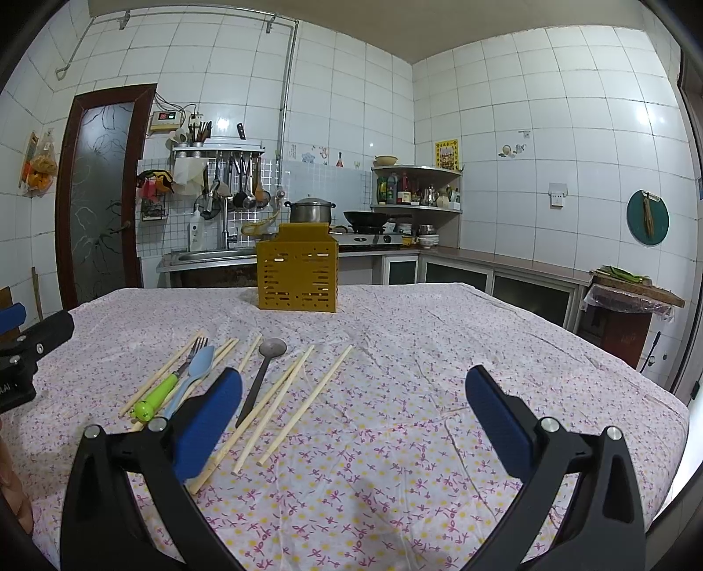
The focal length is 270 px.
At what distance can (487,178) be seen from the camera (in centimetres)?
178.6

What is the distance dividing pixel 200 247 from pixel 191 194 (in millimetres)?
318

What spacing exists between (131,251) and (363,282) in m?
1.448

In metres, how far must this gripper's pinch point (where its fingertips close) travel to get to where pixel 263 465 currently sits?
0.110

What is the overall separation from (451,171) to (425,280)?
0.949 meters

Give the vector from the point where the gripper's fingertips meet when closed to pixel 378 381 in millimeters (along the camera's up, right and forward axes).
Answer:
(-61, 26, 143)

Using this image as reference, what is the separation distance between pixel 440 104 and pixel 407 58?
69.5 cm

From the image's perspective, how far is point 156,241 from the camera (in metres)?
1.286

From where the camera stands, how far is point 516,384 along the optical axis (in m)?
0.244

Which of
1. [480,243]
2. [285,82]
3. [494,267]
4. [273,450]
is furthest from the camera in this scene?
[480,243]

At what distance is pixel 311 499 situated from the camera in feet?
0.421

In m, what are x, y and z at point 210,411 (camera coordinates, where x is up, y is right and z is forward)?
(-0.041, -0.048, 0.075)

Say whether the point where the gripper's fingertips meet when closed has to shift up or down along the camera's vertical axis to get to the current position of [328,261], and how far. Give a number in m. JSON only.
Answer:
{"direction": "up", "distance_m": 0.085}

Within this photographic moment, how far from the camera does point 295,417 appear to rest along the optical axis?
209mm

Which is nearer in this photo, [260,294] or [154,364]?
[154,364]

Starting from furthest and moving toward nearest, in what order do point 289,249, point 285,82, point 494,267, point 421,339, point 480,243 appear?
1. point 480,243
2. point 285,82
3. point 494,267
4. point 289,249
5. point 421,339

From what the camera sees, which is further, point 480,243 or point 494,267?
point 480,243

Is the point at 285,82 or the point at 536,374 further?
the point at 285,82

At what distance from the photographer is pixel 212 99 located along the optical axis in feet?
4.091

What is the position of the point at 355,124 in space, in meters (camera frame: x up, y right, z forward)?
(1.325, 0.025, 1.904)

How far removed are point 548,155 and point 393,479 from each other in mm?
2064

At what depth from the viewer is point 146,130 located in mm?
1056

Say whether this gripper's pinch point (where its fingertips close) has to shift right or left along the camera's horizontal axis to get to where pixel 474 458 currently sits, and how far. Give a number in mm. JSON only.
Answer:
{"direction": "right", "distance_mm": 90}

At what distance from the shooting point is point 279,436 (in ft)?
0.603

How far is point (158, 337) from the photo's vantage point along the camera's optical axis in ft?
1.085

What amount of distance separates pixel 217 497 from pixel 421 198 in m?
2.194

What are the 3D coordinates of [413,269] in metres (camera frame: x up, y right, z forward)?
(0.127, 0.395, 1.734)
